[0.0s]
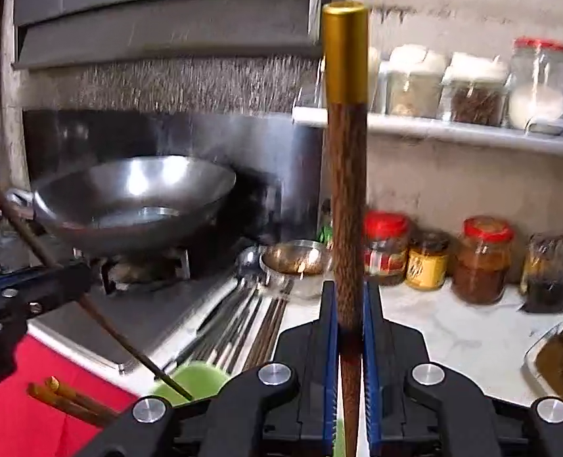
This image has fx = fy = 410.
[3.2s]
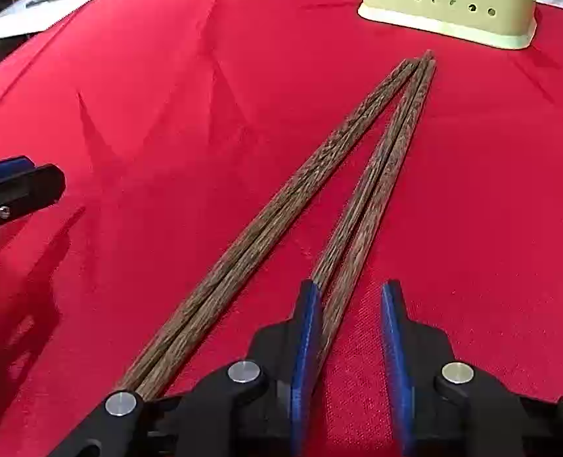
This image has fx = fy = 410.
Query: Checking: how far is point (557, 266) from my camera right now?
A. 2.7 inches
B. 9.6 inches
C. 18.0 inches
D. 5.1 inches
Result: D
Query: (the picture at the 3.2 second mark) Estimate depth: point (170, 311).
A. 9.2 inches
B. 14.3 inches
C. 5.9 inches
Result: C
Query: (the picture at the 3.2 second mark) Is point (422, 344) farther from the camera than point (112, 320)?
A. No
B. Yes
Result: A
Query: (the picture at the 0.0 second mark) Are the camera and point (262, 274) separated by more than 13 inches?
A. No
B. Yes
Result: B
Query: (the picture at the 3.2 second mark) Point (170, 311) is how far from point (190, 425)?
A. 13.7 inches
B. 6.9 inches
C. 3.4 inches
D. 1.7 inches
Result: C
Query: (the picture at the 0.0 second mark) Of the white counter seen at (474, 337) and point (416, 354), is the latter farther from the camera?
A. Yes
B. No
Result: B
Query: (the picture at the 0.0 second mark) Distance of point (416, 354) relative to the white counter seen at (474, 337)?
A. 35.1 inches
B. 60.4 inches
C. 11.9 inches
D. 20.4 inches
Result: D
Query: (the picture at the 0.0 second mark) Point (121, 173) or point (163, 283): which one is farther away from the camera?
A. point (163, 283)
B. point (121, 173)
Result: B
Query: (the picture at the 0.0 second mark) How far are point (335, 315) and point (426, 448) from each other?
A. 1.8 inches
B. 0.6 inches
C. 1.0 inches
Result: A
